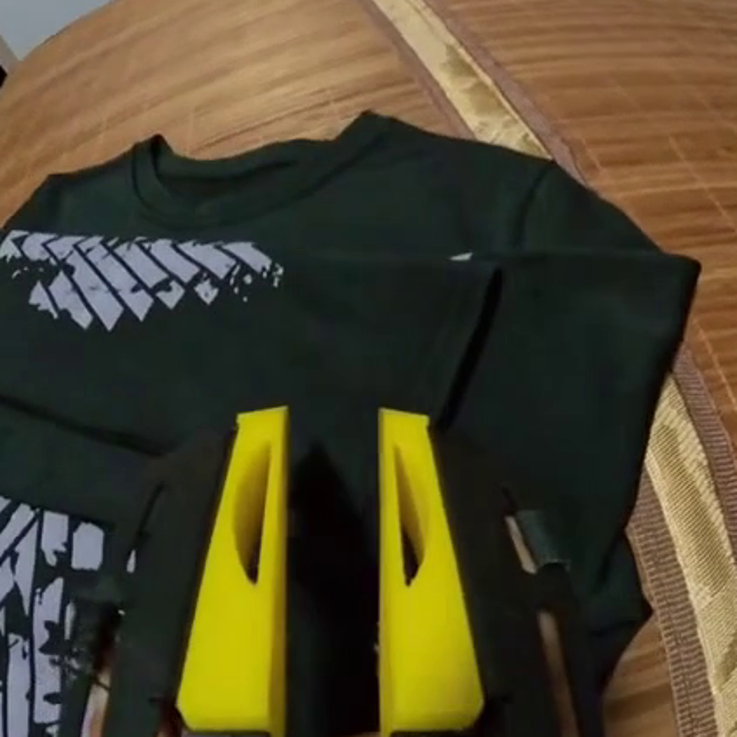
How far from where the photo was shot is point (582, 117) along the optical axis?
326 mm

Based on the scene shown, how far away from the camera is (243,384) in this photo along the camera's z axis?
0.252m

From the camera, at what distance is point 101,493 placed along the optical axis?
0.793ft

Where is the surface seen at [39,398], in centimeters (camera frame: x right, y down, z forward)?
(-22.7, 1.4, 28.9)

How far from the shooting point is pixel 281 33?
0.530 meters

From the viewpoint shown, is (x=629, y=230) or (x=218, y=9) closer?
(x=629, y=230)

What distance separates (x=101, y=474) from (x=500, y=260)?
251mm

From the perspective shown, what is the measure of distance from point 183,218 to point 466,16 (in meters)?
0.384

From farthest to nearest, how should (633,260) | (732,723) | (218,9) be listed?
(218,9)
(633,260)
(732,723)

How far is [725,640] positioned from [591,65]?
17.35 inches

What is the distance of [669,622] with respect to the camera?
159 mm

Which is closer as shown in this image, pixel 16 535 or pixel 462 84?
pixel 16 535

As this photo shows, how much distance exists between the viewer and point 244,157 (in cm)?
36.8

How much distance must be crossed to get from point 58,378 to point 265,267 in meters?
0.164

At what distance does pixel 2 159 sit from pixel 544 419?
837mm

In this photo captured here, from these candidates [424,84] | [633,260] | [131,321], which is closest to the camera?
[633,260]

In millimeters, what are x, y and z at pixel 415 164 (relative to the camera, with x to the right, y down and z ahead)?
(32, -137, 315)

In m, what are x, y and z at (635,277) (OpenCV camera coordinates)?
(0.132, -0.048, 0.223)

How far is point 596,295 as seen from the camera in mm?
226

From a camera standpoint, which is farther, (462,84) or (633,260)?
(462,84)

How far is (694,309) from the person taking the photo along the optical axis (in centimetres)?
22.9

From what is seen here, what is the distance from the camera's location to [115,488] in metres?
0.241
